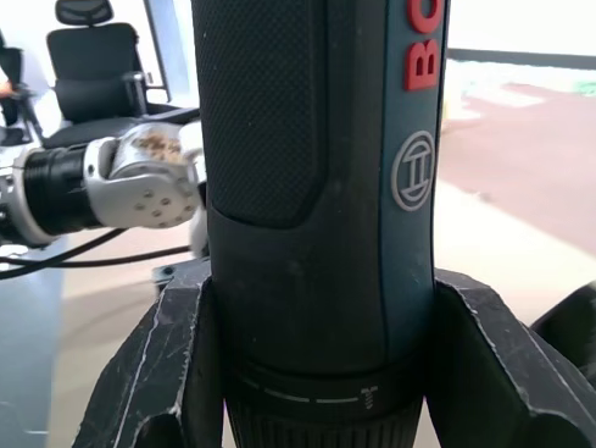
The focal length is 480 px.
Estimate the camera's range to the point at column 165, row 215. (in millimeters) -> 309 millimeters, roughly.
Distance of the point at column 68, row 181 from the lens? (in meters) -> 0.293 meters.
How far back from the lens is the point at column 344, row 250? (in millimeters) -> I'd say 65 millimeters.
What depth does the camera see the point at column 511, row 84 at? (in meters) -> Looks like 0.908 meters.
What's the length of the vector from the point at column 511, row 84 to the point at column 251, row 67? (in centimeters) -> I'd say 97.1 centimeters.
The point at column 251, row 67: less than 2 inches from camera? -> No
